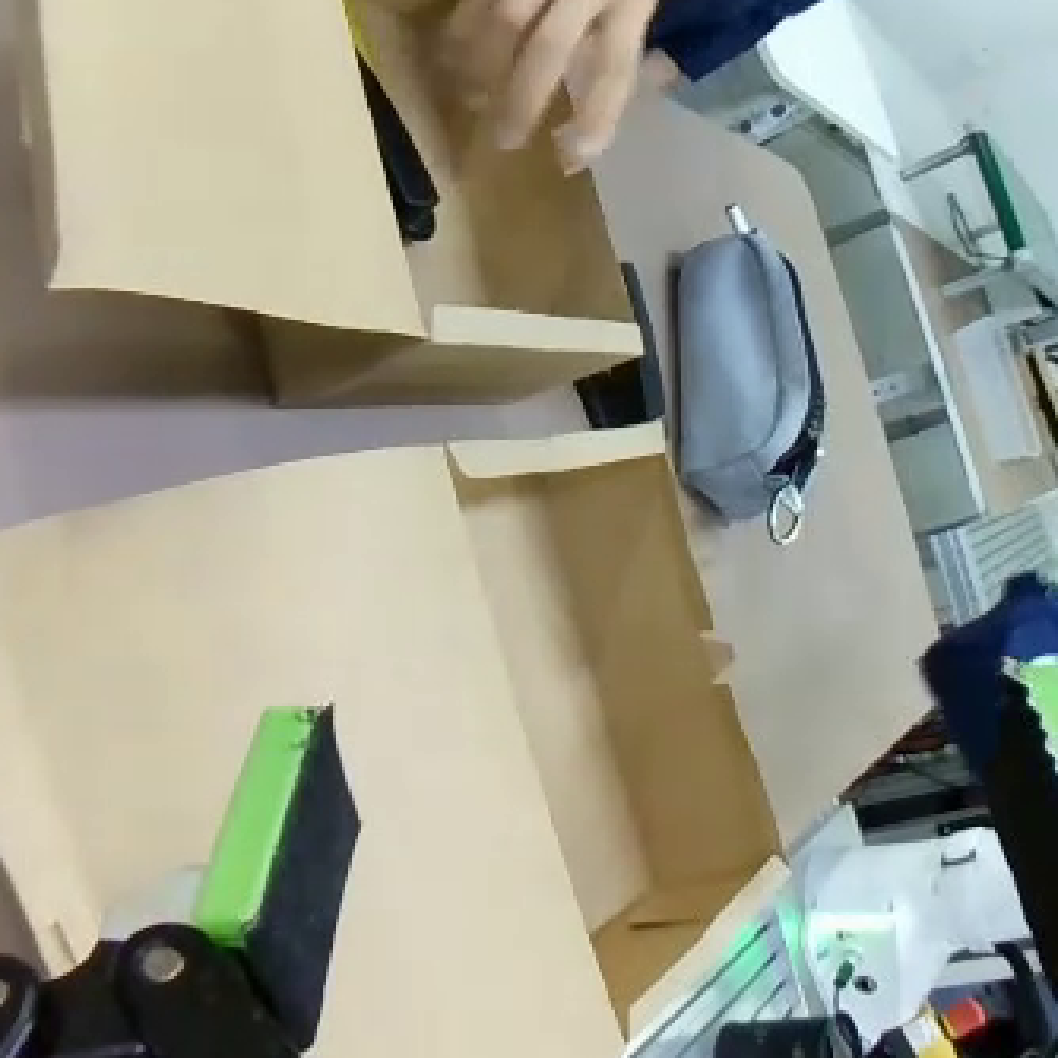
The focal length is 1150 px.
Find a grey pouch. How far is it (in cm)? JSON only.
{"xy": [752, 394], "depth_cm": 76.3}
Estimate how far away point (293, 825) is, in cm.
11.2
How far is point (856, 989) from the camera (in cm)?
98.1
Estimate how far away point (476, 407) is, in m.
0.595
